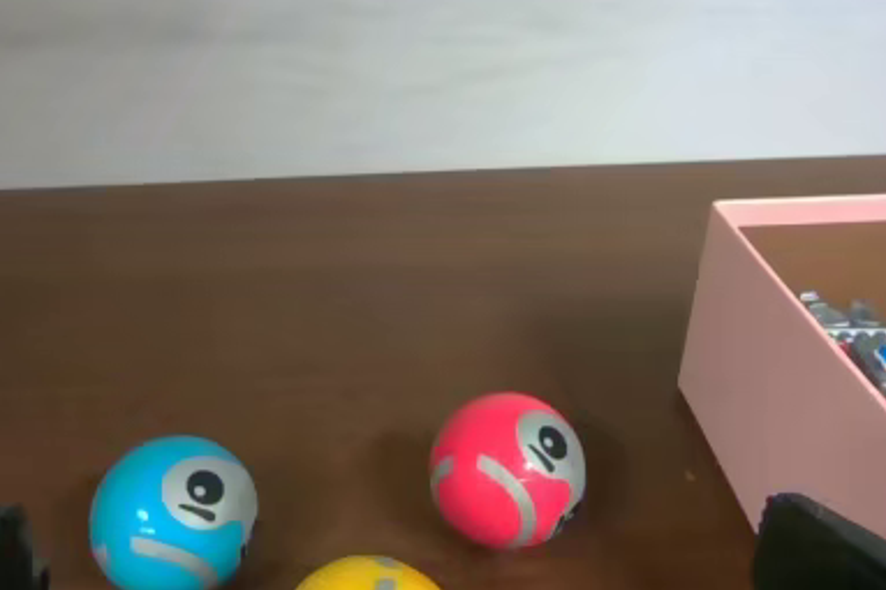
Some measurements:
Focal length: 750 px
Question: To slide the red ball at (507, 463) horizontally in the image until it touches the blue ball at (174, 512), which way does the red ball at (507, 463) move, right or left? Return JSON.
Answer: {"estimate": "left"}

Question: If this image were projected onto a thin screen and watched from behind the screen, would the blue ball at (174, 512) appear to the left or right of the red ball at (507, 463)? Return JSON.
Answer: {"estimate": "right"}

